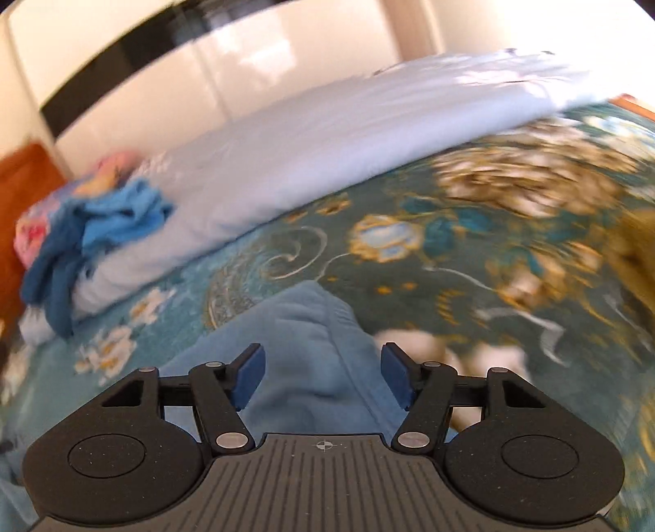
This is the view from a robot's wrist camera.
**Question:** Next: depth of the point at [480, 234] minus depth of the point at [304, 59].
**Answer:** -109.0 cm

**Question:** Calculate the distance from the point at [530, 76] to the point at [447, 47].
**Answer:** 281.3 cm

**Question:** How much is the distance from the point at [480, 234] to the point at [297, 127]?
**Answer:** 42.9 cm

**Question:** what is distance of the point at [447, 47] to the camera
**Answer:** 223.9 cm

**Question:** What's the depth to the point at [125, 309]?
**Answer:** 38.4 cm

